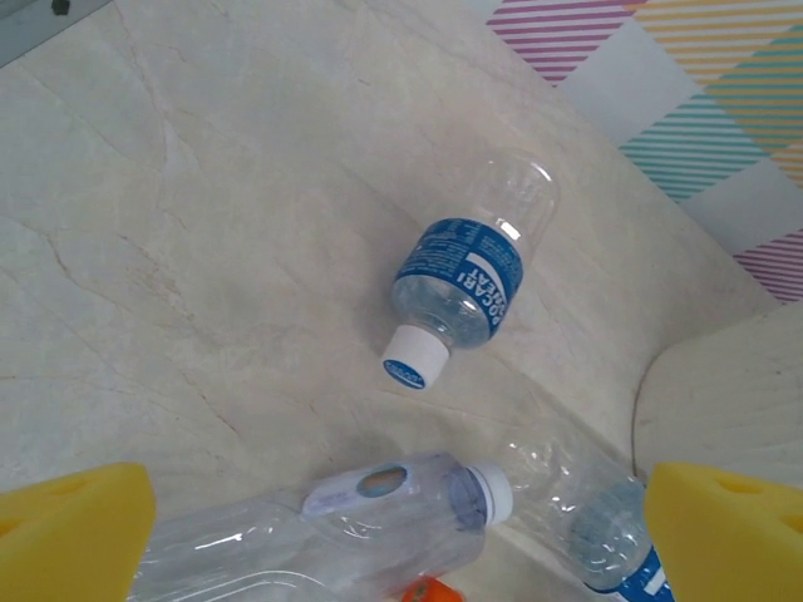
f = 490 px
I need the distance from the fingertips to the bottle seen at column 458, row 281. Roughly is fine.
165 mm

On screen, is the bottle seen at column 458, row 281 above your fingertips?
yes

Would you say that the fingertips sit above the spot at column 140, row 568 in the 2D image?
yes

